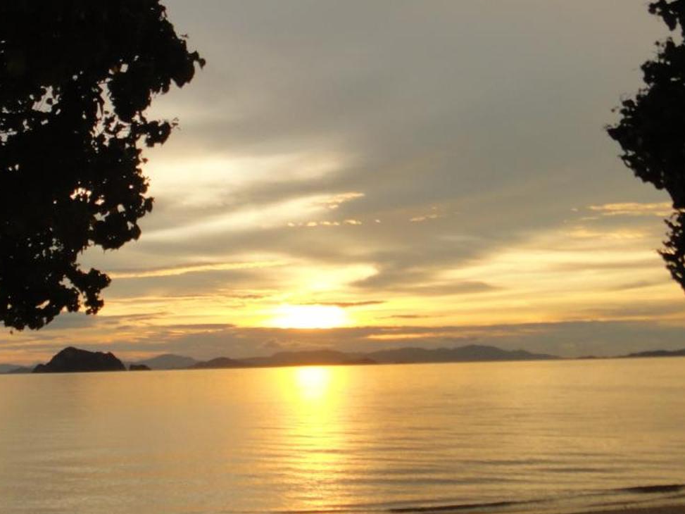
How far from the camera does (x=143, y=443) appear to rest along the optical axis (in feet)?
222

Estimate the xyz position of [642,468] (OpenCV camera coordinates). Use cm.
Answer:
(1306, 931, 4757)

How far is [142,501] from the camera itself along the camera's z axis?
38.6 m

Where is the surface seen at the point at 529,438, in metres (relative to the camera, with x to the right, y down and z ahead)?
(11.57, 11.36, 66.83)

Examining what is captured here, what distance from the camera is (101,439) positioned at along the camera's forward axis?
72.3 m

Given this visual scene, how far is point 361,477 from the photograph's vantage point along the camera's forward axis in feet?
150

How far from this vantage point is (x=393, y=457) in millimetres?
54917

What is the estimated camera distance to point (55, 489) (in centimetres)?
4279

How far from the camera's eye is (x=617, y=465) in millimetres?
49228

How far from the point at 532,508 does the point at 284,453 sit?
27368 millimetres

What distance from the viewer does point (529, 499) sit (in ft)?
120

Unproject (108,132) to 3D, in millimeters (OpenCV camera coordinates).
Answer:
(-2610, -1393, 11213)

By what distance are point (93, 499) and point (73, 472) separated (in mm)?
10595

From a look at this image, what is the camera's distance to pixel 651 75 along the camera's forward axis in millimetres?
16376
